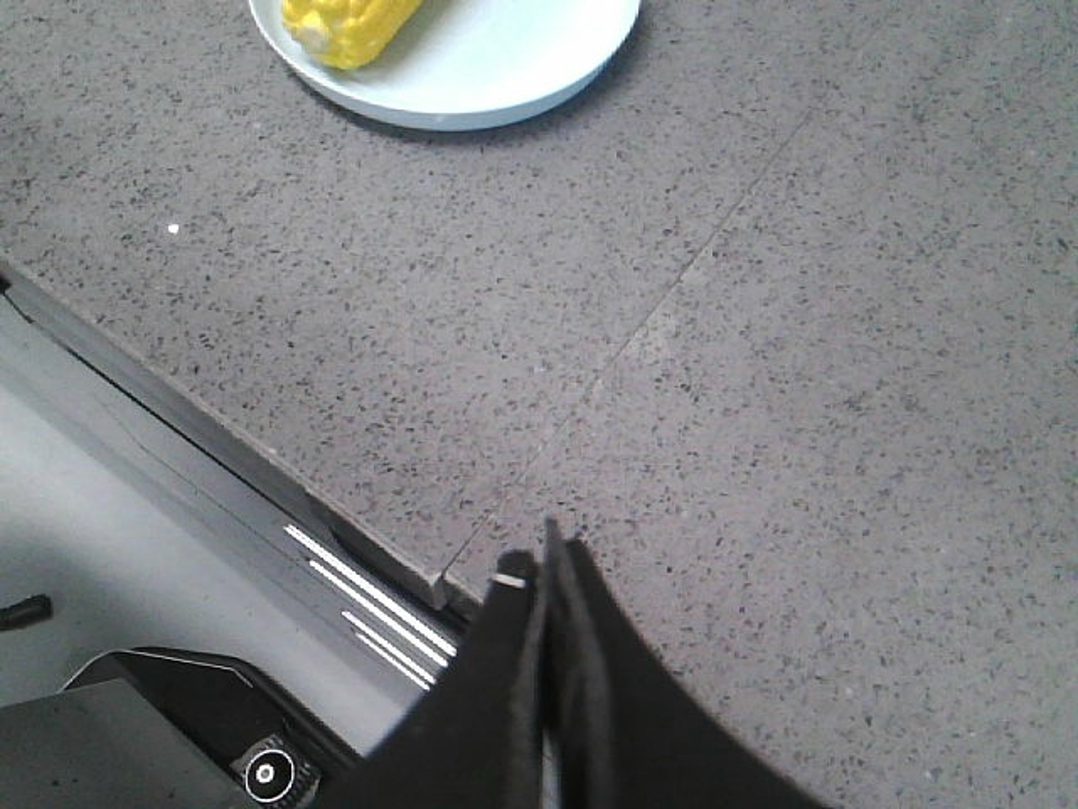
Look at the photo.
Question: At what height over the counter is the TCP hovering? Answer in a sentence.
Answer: I'd estimate 16.1 cm.

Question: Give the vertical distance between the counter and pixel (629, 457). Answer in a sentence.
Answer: It's 0.0 cm up.

